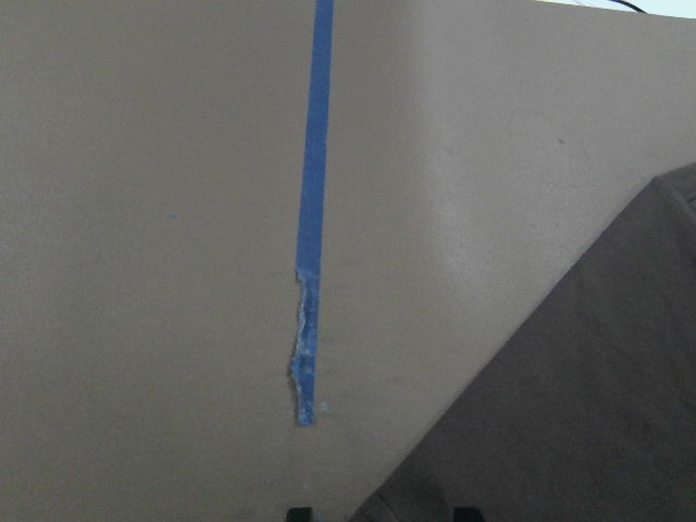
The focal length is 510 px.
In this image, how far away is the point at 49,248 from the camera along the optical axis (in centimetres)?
19.5

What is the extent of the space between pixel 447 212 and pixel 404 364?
0.241ft

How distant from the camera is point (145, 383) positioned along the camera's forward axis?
17.3cm

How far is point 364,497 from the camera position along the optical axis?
162 millimetres

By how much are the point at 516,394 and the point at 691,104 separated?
0.676 ft

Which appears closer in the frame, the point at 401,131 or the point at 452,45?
the point at 401,131

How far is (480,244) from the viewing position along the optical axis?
215 millimetres

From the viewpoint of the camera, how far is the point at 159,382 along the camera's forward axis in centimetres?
17.4

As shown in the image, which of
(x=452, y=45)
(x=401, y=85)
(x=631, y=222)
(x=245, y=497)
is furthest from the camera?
(x=452, y=45)

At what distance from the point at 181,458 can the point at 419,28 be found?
9.74 inches

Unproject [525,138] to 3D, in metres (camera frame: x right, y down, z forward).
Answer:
(0.087, -0.062, 0.249)

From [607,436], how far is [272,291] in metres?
0.132

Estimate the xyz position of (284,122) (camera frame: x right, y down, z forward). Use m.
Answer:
(-0.030, -0.067, 0.239)

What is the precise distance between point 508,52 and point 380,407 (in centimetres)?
21.3

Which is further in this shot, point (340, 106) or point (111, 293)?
point (340, 106)

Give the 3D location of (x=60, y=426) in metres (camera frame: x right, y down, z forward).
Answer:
(-0.093, 0.053, 0.163)

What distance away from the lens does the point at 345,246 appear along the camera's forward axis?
8.19 inches

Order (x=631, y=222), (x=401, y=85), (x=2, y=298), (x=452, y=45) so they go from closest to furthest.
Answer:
1. (x=2, y=298)
2. (x=631, y=222)
3. (x=401, y=85)
4. (x=452, y=45)

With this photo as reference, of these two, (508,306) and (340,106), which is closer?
(508,306)

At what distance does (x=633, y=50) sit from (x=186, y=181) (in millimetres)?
264

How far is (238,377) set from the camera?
6.96 inches

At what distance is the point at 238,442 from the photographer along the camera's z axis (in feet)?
0.546

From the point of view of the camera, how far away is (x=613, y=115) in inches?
10.41
